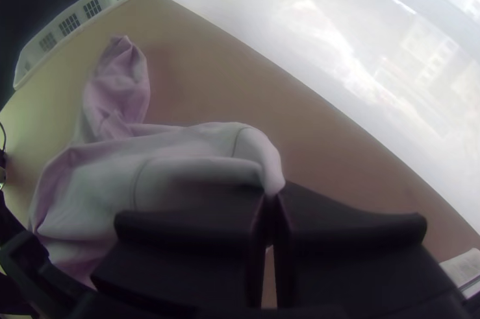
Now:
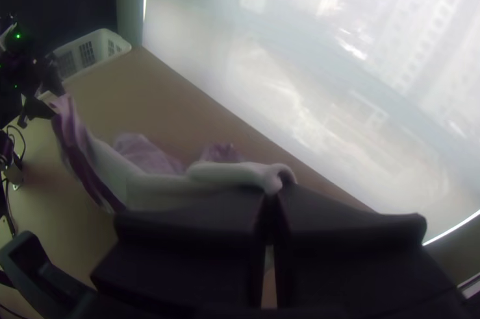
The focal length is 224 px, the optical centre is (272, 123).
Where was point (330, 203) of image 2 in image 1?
on the gripper
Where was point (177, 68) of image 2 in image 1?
[204, 13]
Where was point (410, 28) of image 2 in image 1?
out of view
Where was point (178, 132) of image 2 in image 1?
[178, 98]
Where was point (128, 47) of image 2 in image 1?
out of view
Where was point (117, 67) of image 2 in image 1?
[115, 18]
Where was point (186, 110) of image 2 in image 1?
[196, 62]
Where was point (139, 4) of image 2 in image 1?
out of view
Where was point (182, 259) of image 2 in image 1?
on the gripper
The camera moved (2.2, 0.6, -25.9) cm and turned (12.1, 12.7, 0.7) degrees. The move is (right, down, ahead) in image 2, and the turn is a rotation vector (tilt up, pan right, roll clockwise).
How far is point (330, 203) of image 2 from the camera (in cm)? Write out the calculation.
Same point in image 1: it moves with the camera, so can't triangulate
Depth: about 5.9 cm
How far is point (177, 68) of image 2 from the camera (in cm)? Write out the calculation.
Same point in image 1: (204, 13)
Lens distortion: too large to triangulate
Depth: about 112.1 cm
